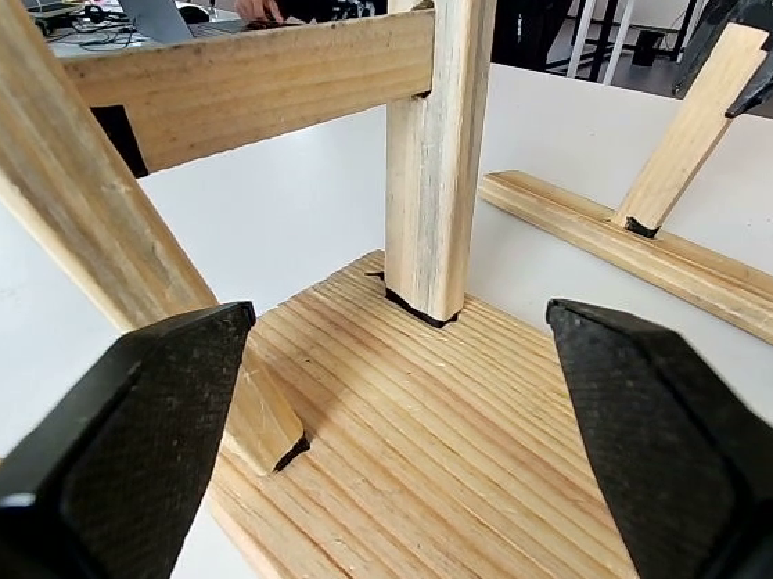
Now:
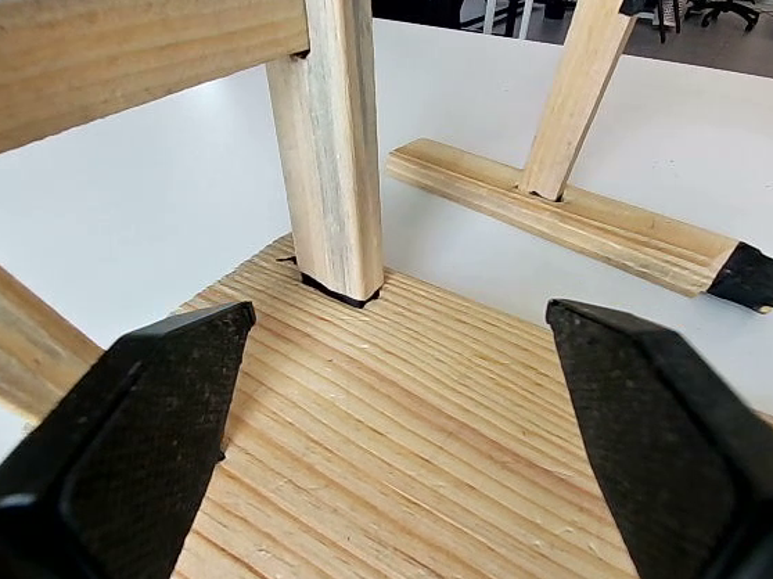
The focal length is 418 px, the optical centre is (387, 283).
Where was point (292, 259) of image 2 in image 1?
[380, 275]
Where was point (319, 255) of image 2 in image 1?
[407, 273]
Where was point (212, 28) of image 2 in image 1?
[359, 70]
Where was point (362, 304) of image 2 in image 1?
[441, 324]
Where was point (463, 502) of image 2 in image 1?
[532, 531]
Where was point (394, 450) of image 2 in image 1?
[465, 469]
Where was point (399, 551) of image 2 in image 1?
[466, 567]
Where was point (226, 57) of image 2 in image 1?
[365, 94]
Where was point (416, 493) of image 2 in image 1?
[485, 515]
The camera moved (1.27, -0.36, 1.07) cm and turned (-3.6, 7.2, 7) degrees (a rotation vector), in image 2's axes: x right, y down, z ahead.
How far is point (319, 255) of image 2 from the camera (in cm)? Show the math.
Match in image 1: (407, 273)
Lens distortion: small
Without the rotation = (407, 273) rotated by (3.6, -7.2, -7) degrees = (351, 247)
Shift in x = 351 - 319 = 32 px
Pixels from centre = 351 - 387 = -36 px
Depth = (focal length * move right - pixels from centre * move ahead) / shift = (418 * 1.27 - (-36) * 1.07) / 32 = (530.86 - (-38.52)) / 32 = 569.38 / 32 = 17.8 cm
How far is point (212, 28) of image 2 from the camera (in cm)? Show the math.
Match in image 1: (359, 70)
Lens distortion: small
Without the rotation = (359, 70) rotated by (3.6, -7.2, -7) degrees = (275, 40)
Shift in x = 275 - 212 = 63 px
Pixels from centre = 275 - 387 = -112 px
Depth = (focal length * move right - pixels from centre * move ahead) / shift = (418 * 1.27 - (-112) * 1.07) / 63 = (530.86 - (-119.84)) / 63 = 650.7 / 63 = 10.3 cm
